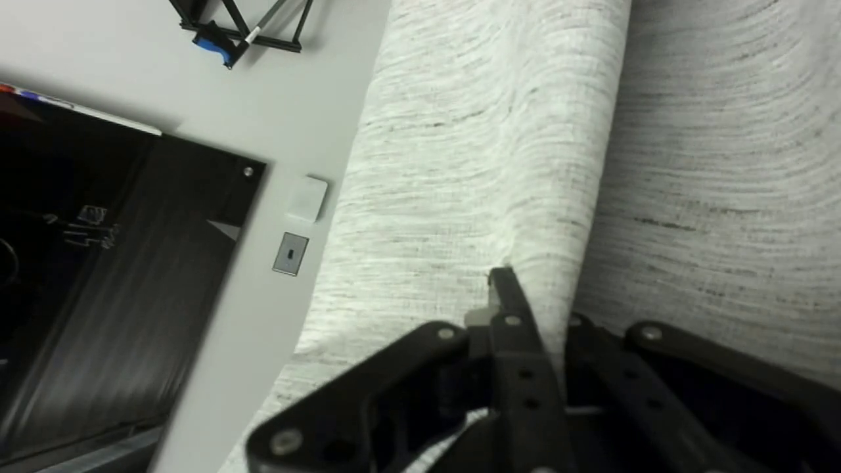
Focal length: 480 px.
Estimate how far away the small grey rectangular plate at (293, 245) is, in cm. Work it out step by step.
Physical size ≈ 11.0 cm
Edge pixels: (284, 273), (296, 235)
Size in the image = sqrt((296 - 284)^2 + (273 - 235)^2) = 40 px
Depth = focal length * physical size / size in the image = 480 * 11.0 / 40 = 132.0 cm
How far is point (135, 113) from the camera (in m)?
1.402
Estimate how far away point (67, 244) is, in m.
1.277
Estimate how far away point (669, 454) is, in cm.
7.4
